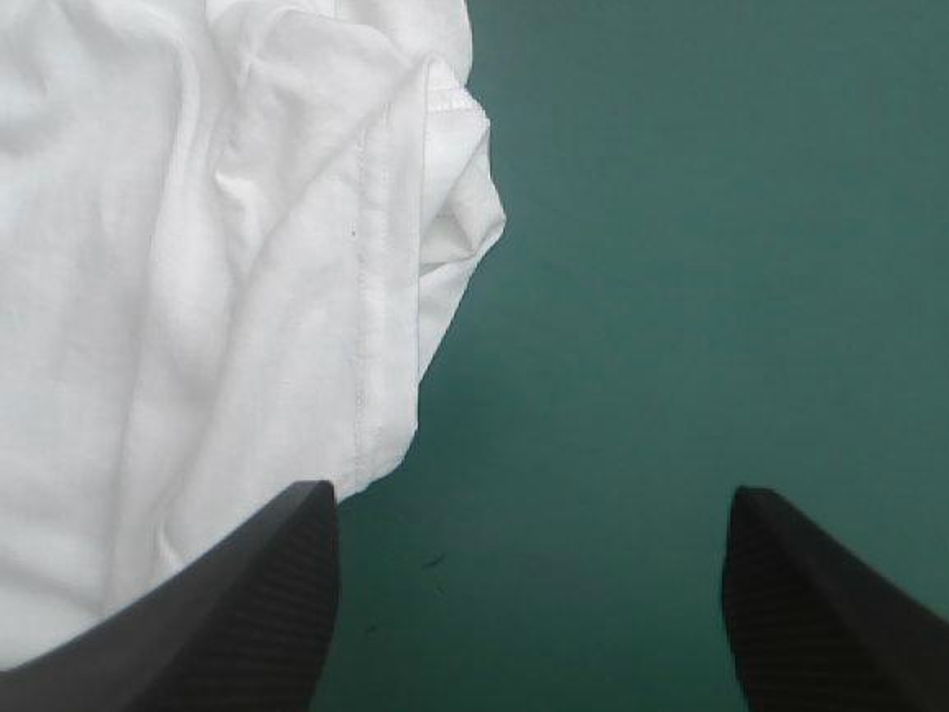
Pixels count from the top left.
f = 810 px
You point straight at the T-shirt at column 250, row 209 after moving 93 mm left and 14 mm up.
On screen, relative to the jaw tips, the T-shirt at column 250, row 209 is higher.
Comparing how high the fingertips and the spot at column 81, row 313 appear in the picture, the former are lower.
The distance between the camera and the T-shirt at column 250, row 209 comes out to 271 mm.
